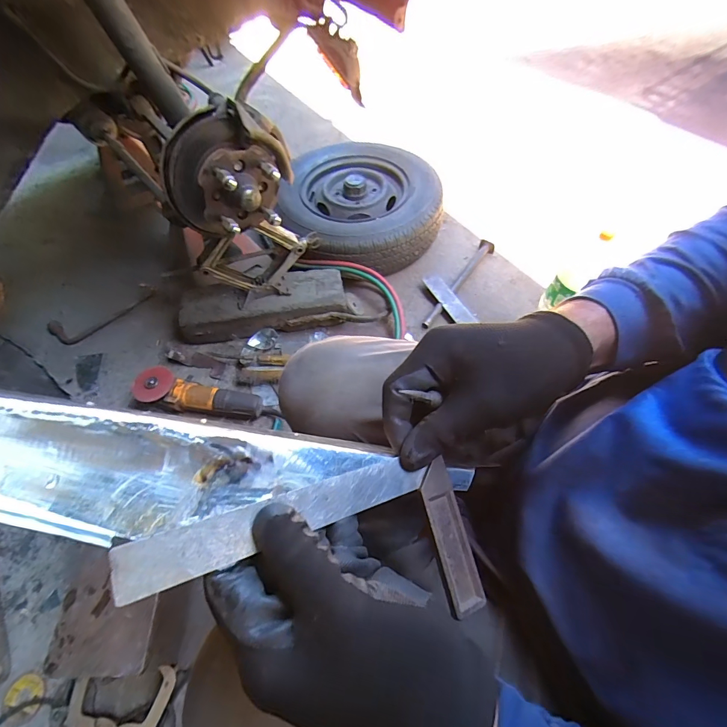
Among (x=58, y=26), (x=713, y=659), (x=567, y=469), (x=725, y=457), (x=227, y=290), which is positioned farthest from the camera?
(x=227, y=290)

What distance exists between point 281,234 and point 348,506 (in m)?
0.742

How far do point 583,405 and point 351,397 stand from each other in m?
0.209

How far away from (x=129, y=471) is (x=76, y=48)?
769 millimetres

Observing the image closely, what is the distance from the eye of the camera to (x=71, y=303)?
3.601 feet

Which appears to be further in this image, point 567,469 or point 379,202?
point 379,202

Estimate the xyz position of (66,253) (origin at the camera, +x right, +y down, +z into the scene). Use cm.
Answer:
(-99.0, -36.8, 124.4)

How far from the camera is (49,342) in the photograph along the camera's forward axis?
1.029 m

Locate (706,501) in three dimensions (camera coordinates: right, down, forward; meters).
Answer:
(0.187, 0.075, 0.203)

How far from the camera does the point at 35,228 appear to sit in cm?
129.2

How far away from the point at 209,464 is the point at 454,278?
1031mm

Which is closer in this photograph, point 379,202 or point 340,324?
point 340,324

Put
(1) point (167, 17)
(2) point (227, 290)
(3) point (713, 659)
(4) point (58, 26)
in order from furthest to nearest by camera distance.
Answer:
1. (2) point (227, 290)
2. (1) point (167, 17)
3. (4) point (58, 26)
4. (3) point (713, 659)

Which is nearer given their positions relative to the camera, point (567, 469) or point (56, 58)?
point (567, 469)

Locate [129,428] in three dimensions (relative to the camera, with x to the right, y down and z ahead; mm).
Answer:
(-121, 33, 193)

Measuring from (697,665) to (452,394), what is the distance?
0.178 meters

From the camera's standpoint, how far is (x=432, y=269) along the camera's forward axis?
46.10 inches

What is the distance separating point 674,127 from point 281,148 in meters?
2.140

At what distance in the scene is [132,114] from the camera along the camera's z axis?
753 millimetres

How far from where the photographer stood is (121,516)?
18.2 cm

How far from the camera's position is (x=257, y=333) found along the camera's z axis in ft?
3.218

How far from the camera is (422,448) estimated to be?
0.855 ft

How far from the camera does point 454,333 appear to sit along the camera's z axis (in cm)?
26.2
